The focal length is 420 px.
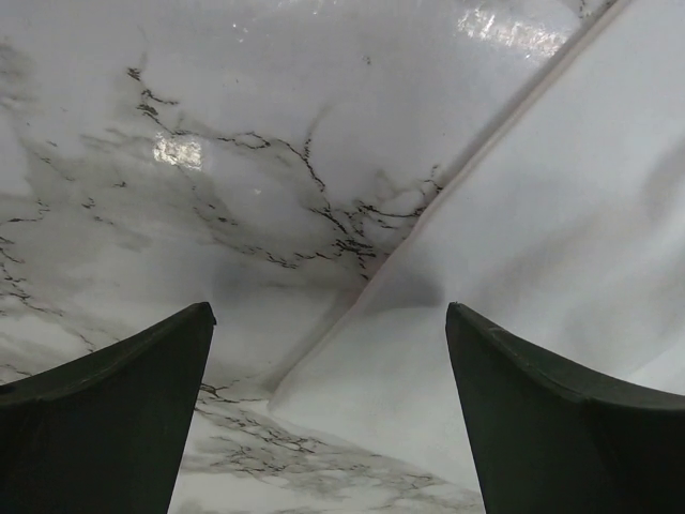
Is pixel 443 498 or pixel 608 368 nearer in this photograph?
pixel 608 368

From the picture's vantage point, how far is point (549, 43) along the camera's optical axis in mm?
118

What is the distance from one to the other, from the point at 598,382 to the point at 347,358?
4.18 inches

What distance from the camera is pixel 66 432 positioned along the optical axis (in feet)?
0.238

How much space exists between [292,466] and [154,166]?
0.506 ft

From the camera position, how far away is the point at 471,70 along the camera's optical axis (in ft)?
0.398

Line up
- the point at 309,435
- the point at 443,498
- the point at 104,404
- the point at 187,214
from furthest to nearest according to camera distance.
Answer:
1. the point at 443,498
2. the point at 309,435
3. the point at 187,214
4. the point at 104,404

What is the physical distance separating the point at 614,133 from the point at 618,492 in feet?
0.368

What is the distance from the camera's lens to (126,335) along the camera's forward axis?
0.539 ft

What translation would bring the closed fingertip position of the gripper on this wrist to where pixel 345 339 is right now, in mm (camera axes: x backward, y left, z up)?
(-19, -6, -12)

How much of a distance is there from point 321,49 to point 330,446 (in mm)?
169

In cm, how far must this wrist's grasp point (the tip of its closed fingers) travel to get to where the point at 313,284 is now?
1.3

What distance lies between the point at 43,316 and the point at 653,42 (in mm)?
224

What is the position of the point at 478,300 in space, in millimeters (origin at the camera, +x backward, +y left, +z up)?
(-160, -51, -15)

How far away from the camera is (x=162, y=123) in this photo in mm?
126

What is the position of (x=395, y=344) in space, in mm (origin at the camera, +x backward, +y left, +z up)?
(-170, -20, -33)

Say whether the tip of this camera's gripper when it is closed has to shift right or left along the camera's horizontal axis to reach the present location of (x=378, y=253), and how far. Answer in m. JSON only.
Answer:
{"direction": "right", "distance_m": 0.018}

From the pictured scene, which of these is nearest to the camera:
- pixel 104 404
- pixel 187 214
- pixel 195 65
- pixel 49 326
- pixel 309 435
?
pixel 104 404

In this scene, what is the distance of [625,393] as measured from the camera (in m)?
0.072

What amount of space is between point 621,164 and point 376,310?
9.7 cm

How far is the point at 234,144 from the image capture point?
0.426 feet

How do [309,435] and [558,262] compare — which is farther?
[309,435]

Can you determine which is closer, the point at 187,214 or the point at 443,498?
the point at 187,214

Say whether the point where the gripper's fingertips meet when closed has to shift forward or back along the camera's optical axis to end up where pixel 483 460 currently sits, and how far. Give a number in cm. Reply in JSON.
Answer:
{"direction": "back", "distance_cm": 3.8}

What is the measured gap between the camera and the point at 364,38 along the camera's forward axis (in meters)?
0.117

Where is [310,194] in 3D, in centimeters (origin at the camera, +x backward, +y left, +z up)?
(-13.8, 1.1, 2.2)

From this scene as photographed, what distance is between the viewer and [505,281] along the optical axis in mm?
157
